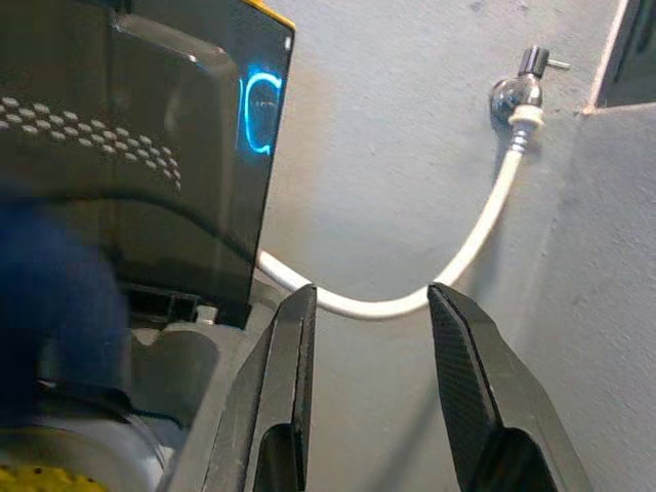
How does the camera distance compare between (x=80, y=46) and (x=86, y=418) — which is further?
(x=86, y=418)

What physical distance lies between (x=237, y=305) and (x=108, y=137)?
0.529 feet

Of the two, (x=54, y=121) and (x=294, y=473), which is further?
(x=54, y=121)

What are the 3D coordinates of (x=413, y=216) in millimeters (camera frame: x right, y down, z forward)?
(98, -28, 479)

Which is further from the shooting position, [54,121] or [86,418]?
[86,418]

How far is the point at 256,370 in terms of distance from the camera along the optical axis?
77 millimetres

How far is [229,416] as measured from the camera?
6.9 centimetres

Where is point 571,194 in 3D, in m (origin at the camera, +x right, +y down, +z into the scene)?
(0.269, -0.052, 0.459)

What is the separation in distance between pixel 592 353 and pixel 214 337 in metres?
0.35

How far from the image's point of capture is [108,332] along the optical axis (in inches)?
12.98

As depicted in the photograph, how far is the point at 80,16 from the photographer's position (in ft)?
0.93

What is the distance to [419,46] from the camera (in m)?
0.44

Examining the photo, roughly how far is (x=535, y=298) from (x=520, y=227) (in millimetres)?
89

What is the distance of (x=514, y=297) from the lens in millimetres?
498

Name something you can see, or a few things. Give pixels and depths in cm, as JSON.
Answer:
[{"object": "raised lid", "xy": [133, 153], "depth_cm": 31.5}, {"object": "tap", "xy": [517, 88], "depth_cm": 42.0}, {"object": "white hose", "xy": [472, 247], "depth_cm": 39.1}]

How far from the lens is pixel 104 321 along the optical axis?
0.33m

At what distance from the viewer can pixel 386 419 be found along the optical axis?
1.778 feet

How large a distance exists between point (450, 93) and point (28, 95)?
38.3 cm
